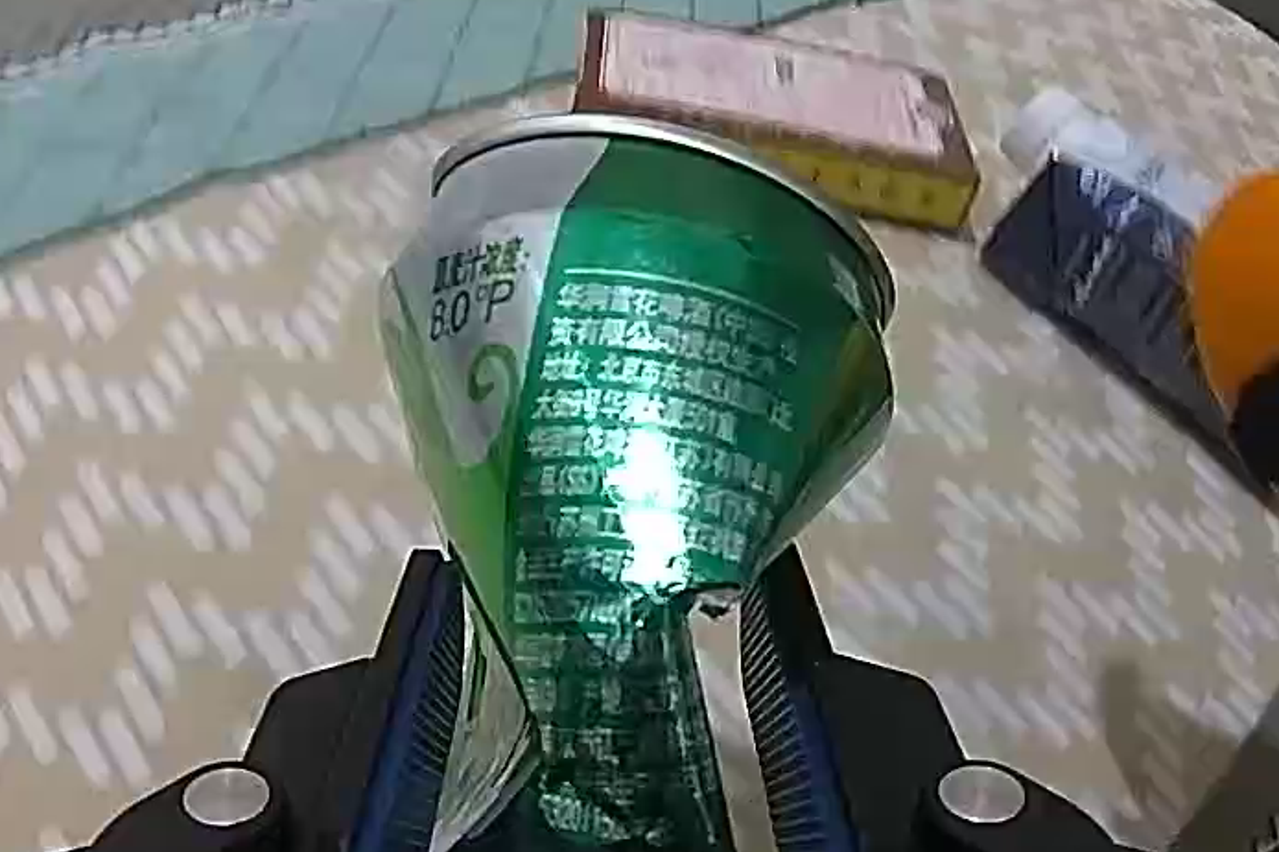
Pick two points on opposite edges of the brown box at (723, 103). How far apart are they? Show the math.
True size ≈ 12.0 cm
Opposite edges: (580, 71), (972, 159)
Size in the image = √((972 − 580)² + (159 − 71)²) = 402 px
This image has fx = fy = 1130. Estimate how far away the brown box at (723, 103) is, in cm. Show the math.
Depth = focal length × true size ÷ size in the image = 1130 × 12.0 ÷ 402 = 33.7 cm
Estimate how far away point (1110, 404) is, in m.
0.296
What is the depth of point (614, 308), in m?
0.101
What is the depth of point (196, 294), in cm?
26.5
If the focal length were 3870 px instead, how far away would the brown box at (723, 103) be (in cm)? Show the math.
Depth = focal length × true size ÷ size in the image = 3870 × 12.0 ÷ 402 = 115.5 cm
